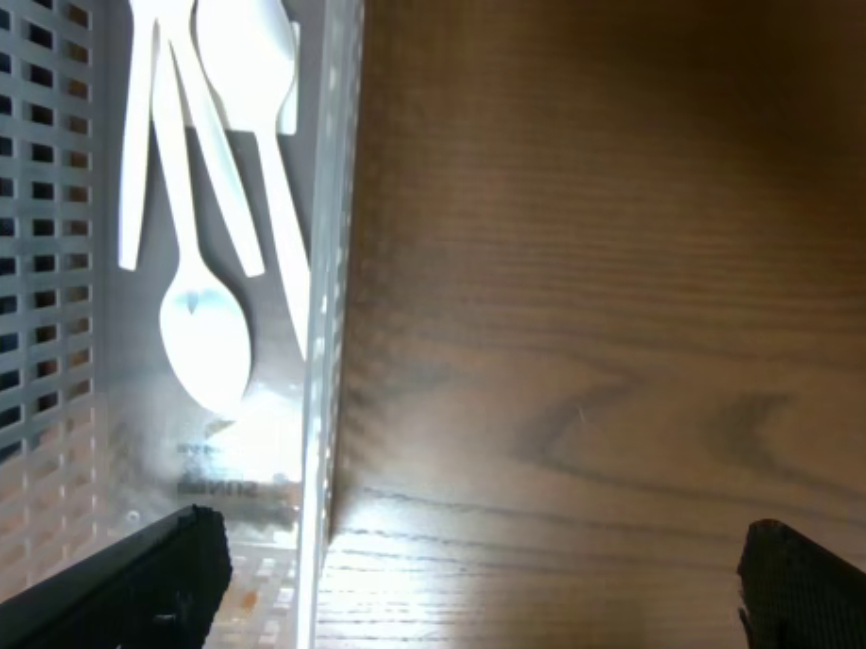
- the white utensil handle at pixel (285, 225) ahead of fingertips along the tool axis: 184 millimetres
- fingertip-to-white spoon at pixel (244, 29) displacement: 96 millimetres left, 82 millimetres up, 201 millimetres forward
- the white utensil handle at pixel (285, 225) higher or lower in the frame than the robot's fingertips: higher
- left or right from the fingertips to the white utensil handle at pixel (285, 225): left
